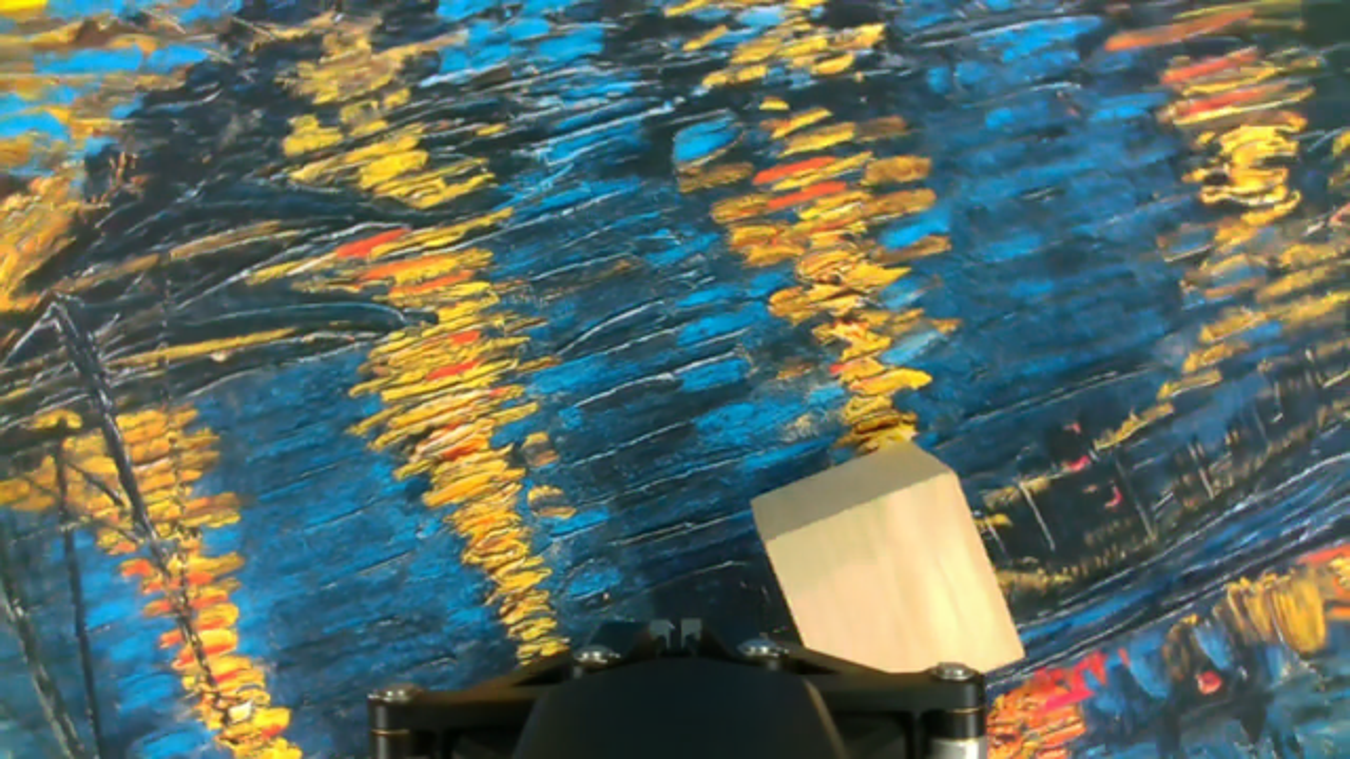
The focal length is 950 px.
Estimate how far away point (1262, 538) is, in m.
0.34
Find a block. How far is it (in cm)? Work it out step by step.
Position in the image: (870, 534)
Edges: (792, 614), (981, 542)
Apparent size = √((981 − 792)² + (614 − 542)²) = 202 px
True size ≈ 5.9 cm
Distance from the camera = focal length × true size ÷ apparent size = 950 × 5.9 ÷ 202 = 27.7 cm
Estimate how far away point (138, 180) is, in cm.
32.6
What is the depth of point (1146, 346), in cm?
32.9
